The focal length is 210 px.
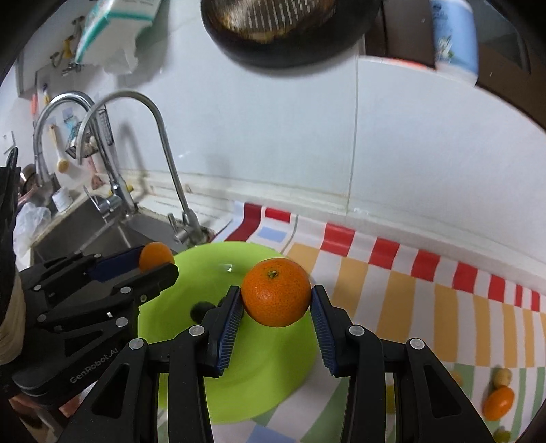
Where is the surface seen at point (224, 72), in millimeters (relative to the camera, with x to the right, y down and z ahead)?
(-73, -229, 224)

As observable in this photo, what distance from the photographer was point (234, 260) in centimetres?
26.1

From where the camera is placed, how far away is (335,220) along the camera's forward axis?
282mm

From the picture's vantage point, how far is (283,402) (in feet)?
0.458

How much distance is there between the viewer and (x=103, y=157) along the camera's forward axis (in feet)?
1.093

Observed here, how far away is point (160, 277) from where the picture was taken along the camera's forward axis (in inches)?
5.08

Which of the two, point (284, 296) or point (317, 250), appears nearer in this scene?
point (284, 296)

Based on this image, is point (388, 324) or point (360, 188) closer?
point (388, 324)

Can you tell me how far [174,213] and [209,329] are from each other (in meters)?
0.376

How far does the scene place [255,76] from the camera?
0.215 m

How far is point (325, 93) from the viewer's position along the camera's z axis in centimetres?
19.7

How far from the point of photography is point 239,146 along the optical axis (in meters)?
0.299

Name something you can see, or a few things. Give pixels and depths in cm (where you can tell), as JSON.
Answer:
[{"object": "small orange fruit", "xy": [498, 403]}, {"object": "striped cloth", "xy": [426, 283], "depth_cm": 22.0}]

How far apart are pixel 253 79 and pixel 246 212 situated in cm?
20.6

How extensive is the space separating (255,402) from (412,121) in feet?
1.019

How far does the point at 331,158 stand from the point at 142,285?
0.244 metres

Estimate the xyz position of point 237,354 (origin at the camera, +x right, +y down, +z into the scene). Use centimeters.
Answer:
(-3.7, 11.4, 17.4)

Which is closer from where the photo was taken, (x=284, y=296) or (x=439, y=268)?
(x=284, y=296)
